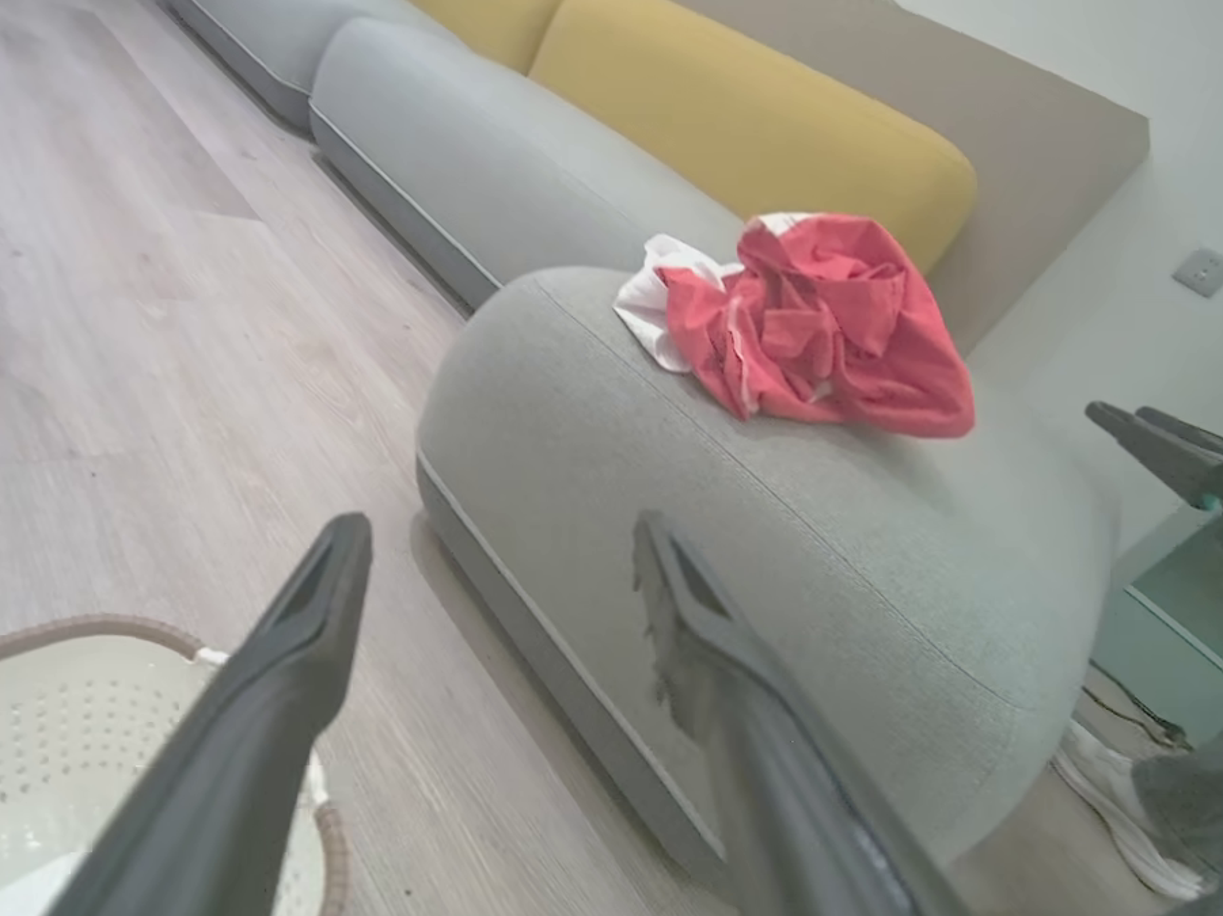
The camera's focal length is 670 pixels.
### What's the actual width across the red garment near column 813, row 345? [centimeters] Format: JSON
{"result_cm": 20.4}

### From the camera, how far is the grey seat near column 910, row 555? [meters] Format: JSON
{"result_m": 0.454}

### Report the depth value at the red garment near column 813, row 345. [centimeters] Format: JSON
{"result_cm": 52.3}

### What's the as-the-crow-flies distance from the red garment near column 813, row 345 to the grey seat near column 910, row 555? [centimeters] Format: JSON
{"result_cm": 17.4}

